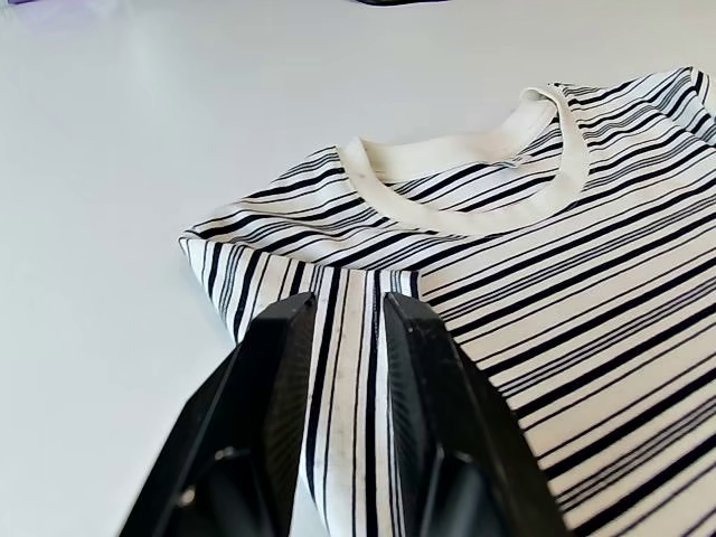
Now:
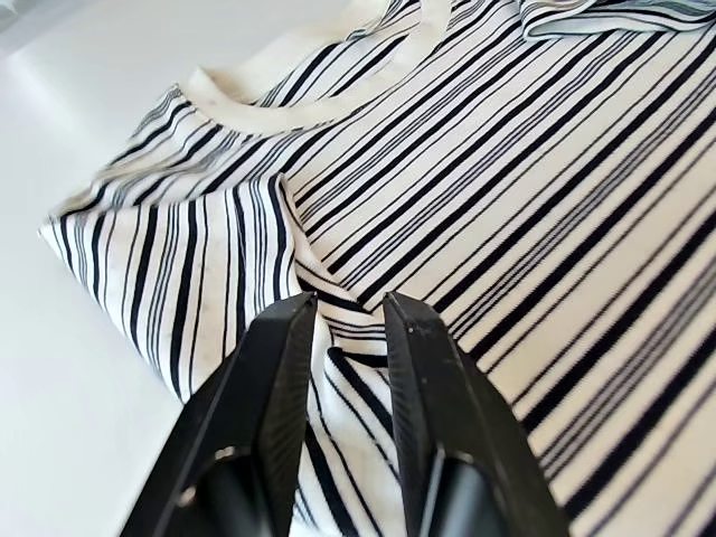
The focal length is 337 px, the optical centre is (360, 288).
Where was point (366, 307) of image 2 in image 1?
hidden
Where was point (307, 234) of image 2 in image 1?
hidden
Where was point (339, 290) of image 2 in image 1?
hidden
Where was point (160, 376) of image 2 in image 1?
hidden
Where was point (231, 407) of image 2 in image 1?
on the gripper
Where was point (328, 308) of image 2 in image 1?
hidden
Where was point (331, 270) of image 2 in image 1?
hidden
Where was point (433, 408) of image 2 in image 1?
on the gripper
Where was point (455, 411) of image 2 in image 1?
on the gripper
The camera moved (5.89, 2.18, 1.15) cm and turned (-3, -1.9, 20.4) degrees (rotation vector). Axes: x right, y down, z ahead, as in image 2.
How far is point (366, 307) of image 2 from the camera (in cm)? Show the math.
Same point in image 1: hidden, so can't triangulate
Depth ≈ 12.8 cm
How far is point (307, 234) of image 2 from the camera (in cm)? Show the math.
Same point in image 1: hidden, so can't triangulate
Depth ≈ 14.7 cm
